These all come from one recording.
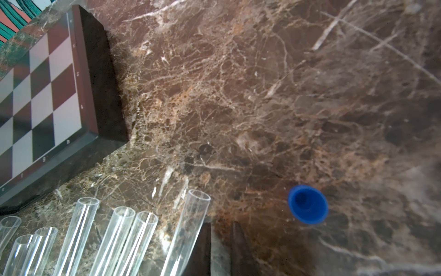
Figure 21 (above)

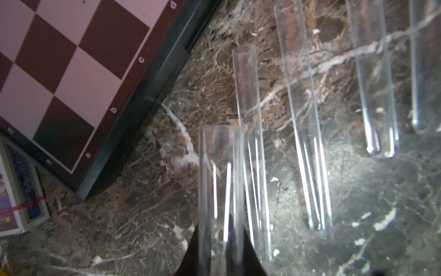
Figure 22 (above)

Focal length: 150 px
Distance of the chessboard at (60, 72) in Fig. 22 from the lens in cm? 9.1 cm
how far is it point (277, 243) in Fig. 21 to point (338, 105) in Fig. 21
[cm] 8.3 cm
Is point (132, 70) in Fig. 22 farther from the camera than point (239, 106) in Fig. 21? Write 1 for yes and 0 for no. 0
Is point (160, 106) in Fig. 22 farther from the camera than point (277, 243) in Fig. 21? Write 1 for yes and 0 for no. 1
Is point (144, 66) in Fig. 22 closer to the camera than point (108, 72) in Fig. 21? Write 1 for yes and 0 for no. 1
